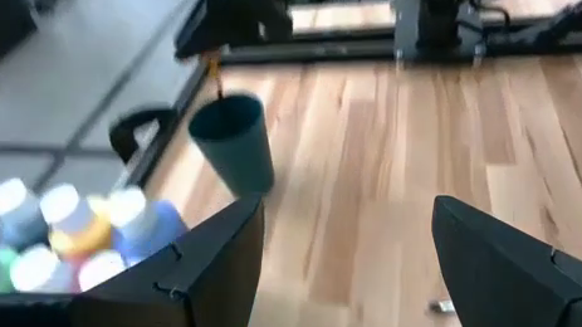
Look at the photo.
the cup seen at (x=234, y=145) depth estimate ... 15.8in
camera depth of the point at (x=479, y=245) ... 3.1in
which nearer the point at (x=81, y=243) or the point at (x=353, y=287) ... the point at (x=81, y=243)
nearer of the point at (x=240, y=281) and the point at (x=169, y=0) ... the point at (x=240, y=281)
